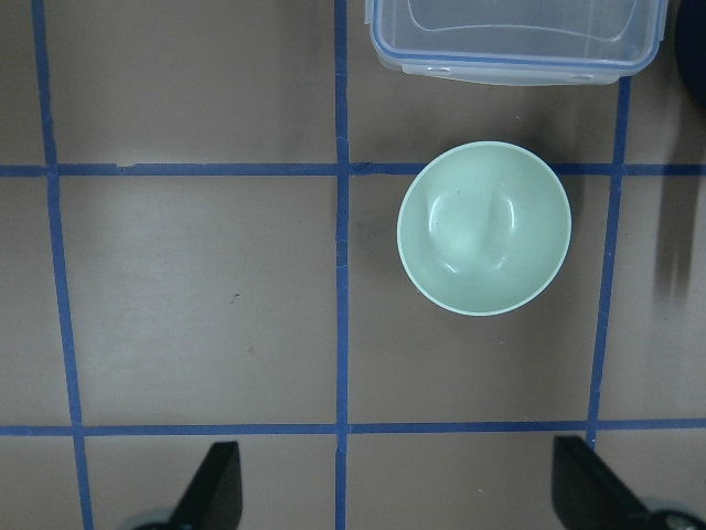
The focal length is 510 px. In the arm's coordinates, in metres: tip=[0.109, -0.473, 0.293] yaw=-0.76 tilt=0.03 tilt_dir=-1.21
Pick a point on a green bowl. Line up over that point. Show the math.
Green bowl: at (484, 228)
Spot straight below the gripper: (361, 289)
Gap right in the image ≈ 0.108 m
Gap up in the image ≈ 0.052 m
Image right, in the arm's axes = (cos(yaw), sin(yaw)) = (cos(-0.76), sin(-0.76)) = (0.725, -0.689)
Image up, in the arm's axes = (-sin(yaw), cos(yaw)) = (0.689, 0.725)
Move = gap right * image right + gap up * image up = 0.108 * (0.725, -0.689) + 0.052 * (0.689, 0.725) = (0.114, -0.037) m
Target = tip + move = (0.109, -0.473) + (0.114, -0.037) = (0.223, -0.510) m
Distance to move = sqrt(0.114^2 + (-0.037)^2) = 0.120 m
Lined up before the move (within 0.02 m)? 0.120 >= 0.02, so no
